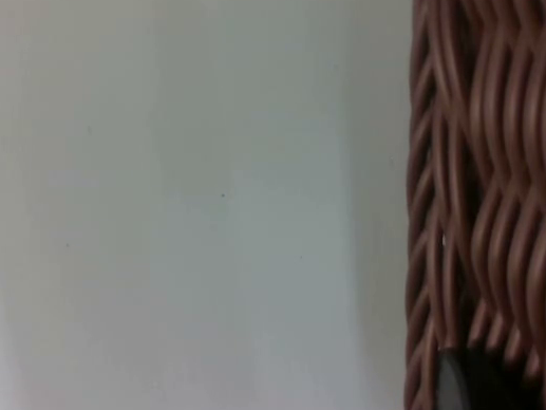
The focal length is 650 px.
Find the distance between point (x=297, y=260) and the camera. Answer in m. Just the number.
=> 0.272
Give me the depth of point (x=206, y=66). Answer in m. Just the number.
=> 0.248
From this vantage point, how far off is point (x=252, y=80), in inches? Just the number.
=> 10.1
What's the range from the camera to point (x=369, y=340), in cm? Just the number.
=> 29.1
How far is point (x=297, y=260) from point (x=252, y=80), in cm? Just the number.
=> 7.6
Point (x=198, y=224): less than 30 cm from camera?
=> Yep.
